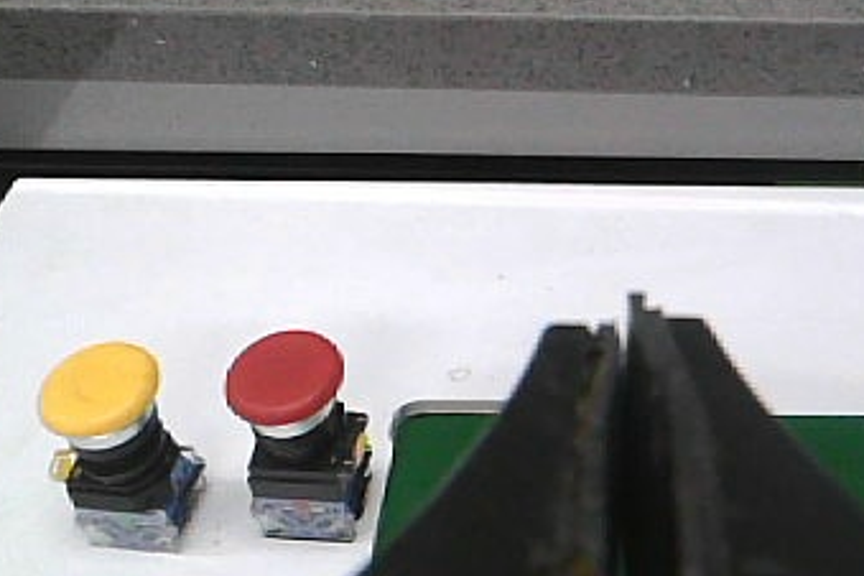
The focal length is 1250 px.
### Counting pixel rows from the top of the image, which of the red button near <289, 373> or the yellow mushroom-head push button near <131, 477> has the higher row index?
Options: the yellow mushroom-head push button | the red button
the yellow mushroom-head push button

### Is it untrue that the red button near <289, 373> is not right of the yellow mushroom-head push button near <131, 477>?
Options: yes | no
yes

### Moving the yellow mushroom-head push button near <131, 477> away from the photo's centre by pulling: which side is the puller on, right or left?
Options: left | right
left

